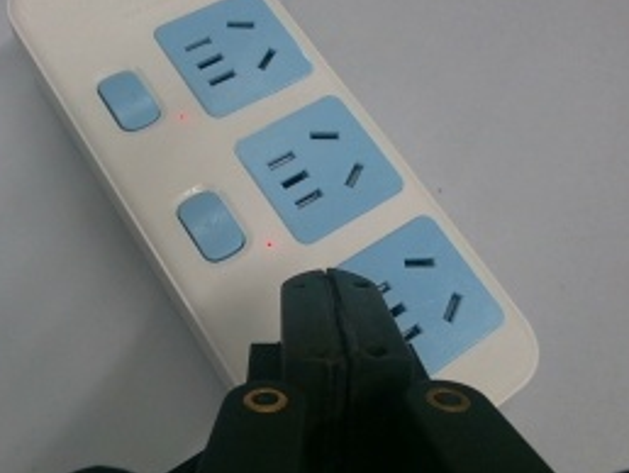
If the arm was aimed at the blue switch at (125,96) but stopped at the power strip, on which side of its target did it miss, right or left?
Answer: right
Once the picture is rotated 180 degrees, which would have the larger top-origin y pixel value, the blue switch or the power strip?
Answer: the blue switch
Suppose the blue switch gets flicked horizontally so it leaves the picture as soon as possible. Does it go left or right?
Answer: left
